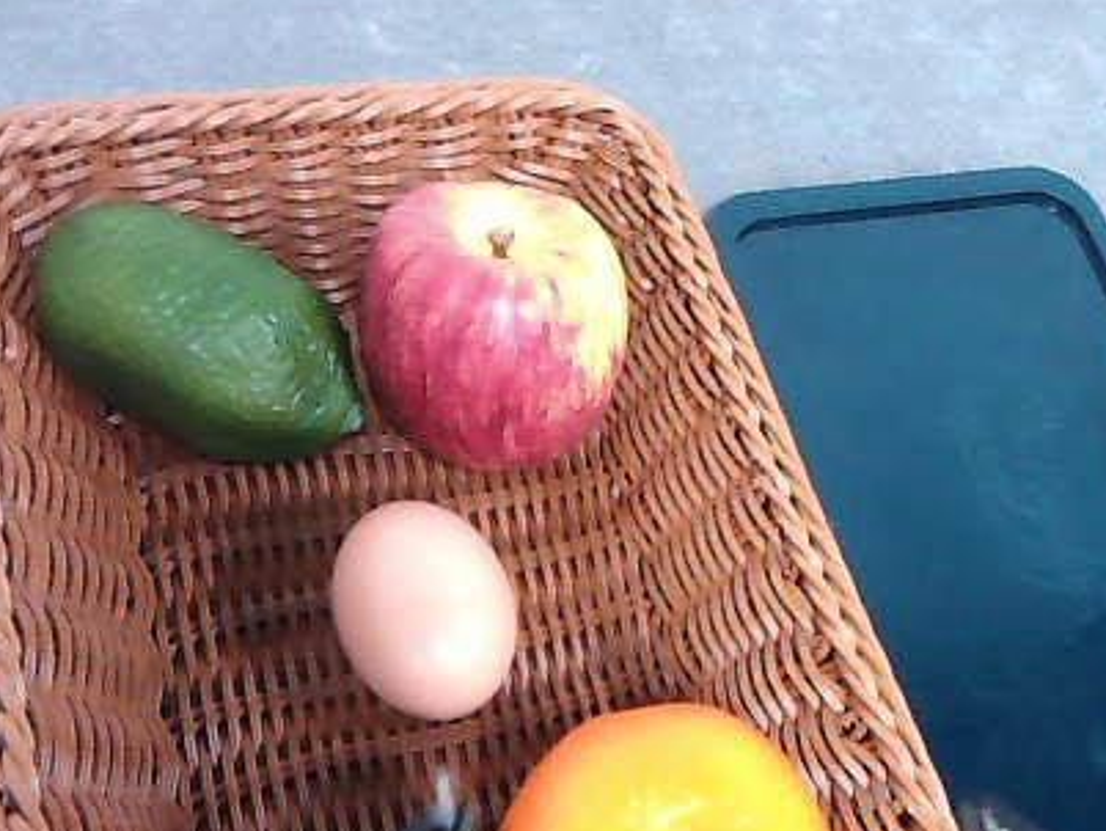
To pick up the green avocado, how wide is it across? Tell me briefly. Around 5.3 centimetres across.
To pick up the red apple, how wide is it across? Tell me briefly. Around 6.9 centimetres across.
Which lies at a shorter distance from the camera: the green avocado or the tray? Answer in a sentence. The green avocado is nearer the lens.
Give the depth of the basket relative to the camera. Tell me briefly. 34.2 centimetres or so.
